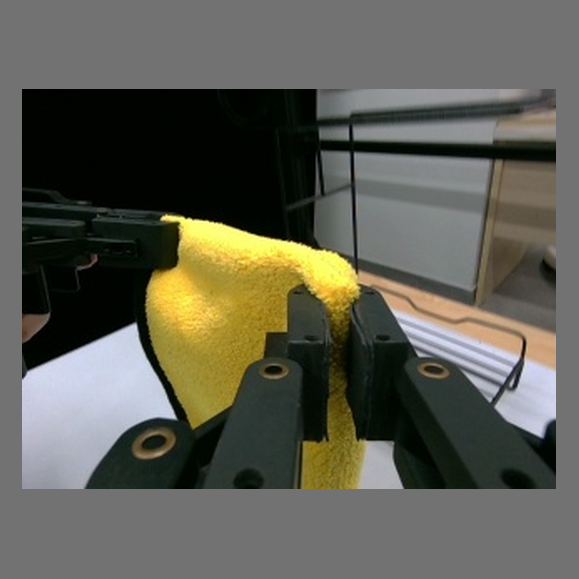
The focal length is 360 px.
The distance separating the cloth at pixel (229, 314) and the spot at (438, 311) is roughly 44.5 centimeters.
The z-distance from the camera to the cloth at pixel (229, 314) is 15.0 centimeters.
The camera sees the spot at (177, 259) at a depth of 17.9 centimeters.
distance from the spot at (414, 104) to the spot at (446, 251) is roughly 59.0 centimeters
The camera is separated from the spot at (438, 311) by 52.2 centimeters.
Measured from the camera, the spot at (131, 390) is 42.8 centimeters away.
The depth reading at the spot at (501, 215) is 131.5 centimeters.
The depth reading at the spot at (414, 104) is 134.2 centimeters.
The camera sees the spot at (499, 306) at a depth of 148.9 centimeters.
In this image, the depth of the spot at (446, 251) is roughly 150.5 centimeters.
